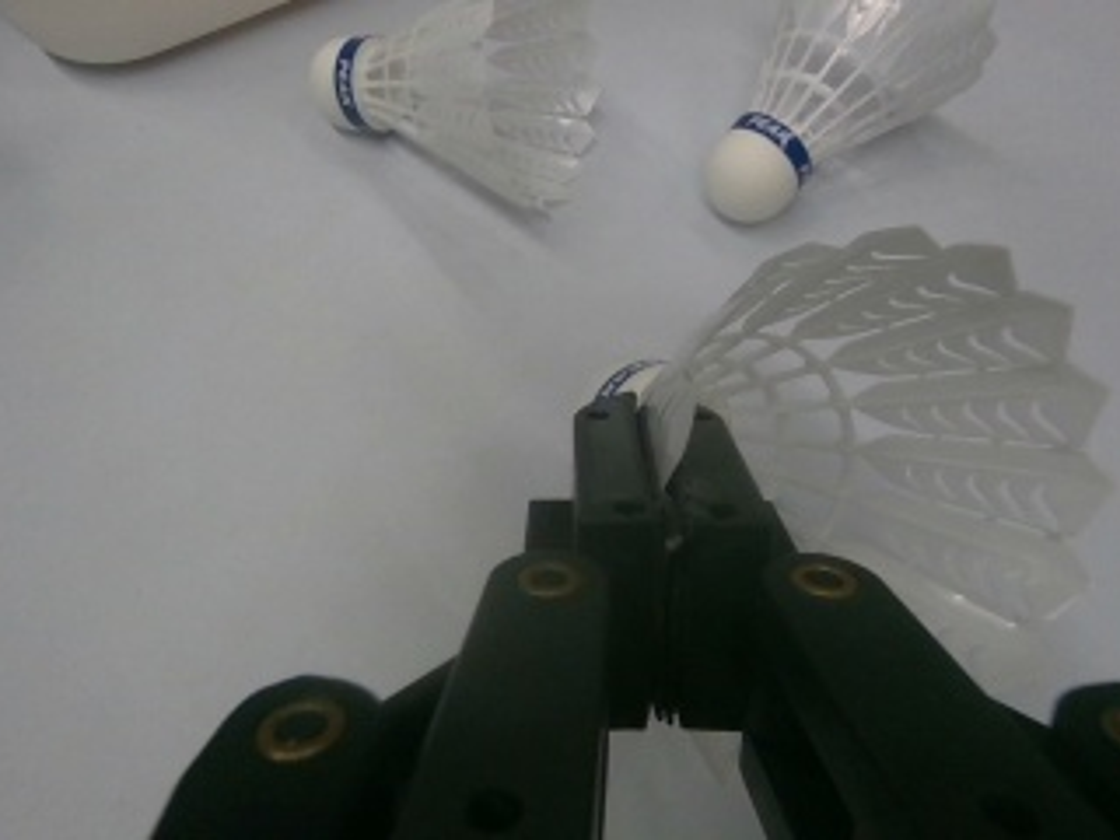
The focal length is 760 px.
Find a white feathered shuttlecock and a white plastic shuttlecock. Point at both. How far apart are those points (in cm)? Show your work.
White feathered shuttlecock: pixel (880, 369), depth: about 14.4 cm
White plastic shuttlecock: pixel (470, 82), depth: about 18.0 cm
Gap across the image: about 10.8 cm
Depth gap = 18.0 - 14.4 = 3.6 cm
Straight-line distance = sqrt(gap across the image^2 + depth gap^2) = sqrt(10.8^2 + 3.6^2) = 11.4 cm
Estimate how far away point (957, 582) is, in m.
0.143
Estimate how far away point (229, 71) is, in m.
0.245
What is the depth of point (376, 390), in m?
0.190
